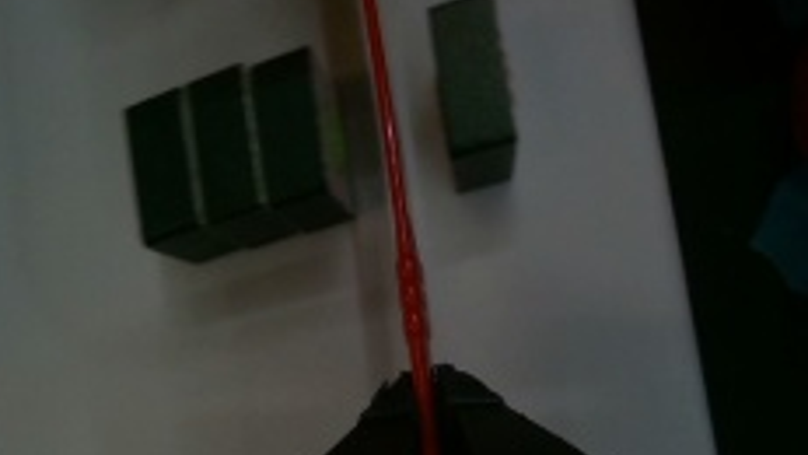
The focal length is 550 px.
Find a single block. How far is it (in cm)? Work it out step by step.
Position in the image: (480, 89)
Endpoints: (437, 96), (510, 85)
Size in pixels = √((510 − 437)² + (96 − 85)²) = 74 px
Real size ≈ 2.0 cm
Depth = focal length × real size / size in pixels = 550 × 2.0 / 74 = 14.9 cm
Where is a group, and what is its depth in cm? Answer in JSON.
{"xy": [232, 155], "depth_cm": 16.2}
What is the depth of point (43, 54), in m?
0.226
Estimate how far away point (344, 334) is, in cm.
19.7
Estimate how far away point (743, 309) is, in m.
0.180
